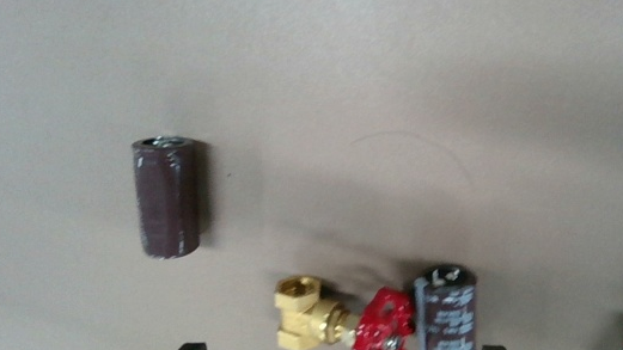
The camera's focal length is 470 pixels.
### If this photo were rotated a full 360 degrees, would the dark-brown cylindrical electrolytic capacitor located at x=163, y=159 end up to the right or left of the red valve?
left

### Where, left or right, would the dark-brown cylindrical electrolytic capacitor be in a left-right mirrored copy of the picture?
right

